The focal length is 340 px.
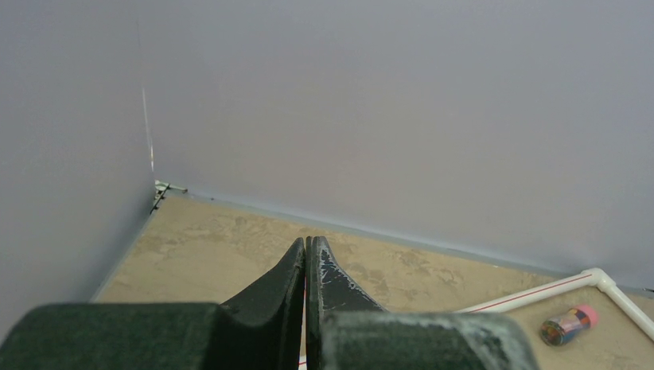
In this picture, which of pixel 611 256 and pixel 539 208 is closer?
pixel 539 208

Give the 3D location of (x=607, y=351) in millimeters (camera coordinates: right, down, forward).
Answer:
(513, 304, 611)

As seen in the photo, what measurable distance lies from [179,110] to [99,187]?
0.171 m

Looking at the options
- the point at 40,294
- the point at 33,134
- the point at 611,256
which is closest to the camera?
the point at 33,134

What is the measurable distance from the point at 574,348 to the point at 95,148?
84.3 cm

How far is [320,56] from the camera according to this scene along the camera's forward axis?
495mm

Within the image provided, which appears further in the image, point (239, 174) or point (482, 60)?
point (239, 174)

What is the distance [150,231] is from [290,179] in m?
0.259

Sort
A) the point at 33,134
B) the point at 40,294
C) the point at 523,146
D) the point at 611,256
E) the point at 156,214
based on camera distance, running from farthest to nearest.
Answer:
1. the point at 611,256
2. the point at 156,214
3. the point at 523,146
4. the point at 40,294
5. the point at 33,134

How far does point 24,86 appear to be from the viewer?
33.1cm

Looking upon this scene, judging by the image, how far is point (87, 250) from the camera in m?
0.494

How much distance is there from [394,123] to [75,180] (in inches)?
17.98

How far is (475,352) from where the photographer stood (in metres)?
0.030

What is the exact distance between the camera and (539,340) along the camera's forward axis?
0.596 m

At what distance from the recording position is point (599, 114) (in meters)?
0.513

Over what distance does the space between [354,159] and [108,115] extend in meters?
0.380

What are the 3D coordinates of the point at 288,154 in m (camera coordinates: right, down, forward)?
(-0.069, -0.054, 0.611)

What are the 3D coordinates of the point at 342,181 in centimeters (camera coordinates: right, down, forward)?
(2.9, -0.7, 63.7)

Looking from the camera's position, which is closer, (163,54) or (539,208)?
(163,54)

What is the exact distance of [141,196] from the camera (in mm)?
630

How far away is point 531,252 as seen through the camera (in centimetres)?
71.8

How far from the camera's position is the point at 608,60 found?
46.1 centimetres

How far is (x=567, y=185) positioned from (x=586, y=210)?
3.22 inches
